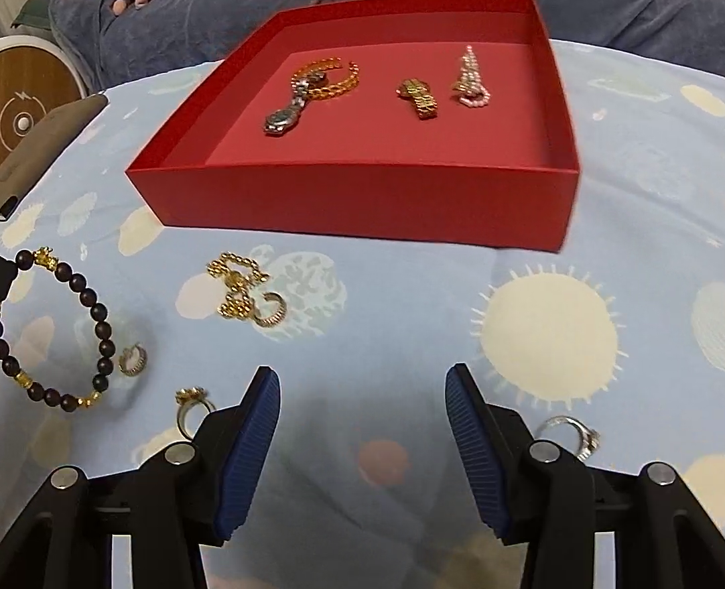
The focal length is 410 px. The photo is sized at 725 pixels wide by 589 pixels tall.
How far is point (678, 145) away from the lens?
200 millimetres

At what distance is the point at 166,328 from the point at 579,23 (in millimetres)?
784

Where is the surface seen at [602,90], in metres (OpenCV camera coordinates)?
(0.178, -0.147, 0.240)

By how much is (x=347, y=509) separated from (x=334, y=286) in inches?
4.01

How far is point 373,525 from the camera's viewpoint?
0.438 feet

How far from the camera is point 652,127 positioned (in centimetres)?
21.2

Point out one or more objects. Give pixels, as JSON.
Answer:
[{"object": "silver ring", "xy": [585, 433]}, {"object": "small gold hoop earring", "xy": [133, 360]}, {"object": "gold ring", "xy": [192, 400]}]

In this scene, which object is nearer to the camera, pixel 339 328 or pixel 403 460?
pixel 403 460

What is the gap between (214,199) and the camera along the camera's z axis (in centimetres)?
20.9

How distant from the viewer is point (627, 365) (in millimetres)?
144

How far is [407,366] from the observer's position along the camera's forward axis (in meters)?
0.167

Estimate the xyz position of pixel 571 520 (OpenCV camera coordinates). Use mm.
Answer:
(36, 40, 57)

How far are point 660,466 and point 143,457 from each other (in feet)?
0.636

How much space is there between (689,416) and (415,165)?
6.17 inches

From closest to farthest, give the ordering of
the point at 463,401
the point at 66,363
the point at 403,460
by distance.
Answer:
the point at 463,401, the point at 403,460, the point at 66,363

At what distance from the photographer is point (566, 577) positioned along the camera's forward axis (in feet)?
0.151

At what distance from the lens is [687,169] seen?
0.189m

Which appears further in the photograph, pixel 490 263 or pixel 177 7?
pixel 177 7
